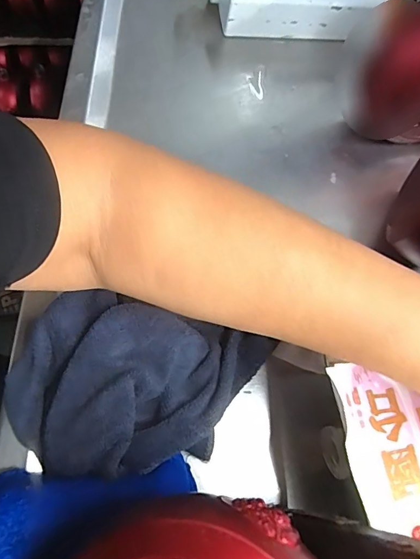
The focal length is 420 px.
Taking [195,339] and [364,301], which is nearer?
[364,301]

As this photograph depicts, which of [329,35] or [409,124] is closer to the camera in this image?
[409,124]

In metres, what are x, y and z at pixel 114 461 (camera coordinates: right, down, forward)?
(-0.054, 0.102, 0.241)

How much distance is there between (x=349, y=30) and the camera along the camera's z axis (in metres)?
0.460

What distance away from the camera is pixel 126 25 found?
446mm

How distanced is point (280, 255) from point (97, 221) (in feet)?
0.280

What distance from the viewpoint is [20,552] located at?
0.703 feet

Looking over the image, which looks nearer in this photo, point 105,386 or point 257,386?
point 105,386

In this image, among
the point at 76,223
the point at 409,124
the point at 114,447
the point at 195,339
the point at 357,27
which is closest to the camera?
the point at 76,223

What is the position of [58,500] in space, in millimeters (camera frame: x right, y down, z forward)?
(-82, 118, 229)

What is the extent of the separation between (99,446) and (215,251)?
13.3 centimetres

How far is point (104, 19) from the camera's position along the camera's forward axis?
433 mm

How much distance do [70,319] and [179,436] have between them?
0.102 m

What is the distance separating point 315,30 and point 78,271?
41.3 centimetres

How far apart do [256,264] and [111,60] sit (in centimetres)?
33.4

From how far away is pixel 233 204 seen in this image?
197mm

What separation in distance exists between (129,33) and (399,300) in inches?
16.06

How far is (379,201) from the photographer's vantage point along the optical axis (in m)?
0.458

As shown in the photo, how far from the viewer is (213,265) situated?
0.642ft

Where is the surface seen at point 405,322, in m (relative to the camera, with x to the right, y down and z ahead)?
(0.089, 0.020, 0.201)

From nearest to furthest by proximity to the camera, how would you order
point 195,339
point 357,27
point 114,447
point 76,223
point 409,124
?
1. point 76,223
2. point 114,447
3. point 195,339
4. point 409,124
5. point 357,27

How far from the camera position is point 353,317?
20.2cm

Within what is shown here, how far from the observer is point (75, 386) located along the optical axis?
26.2cm
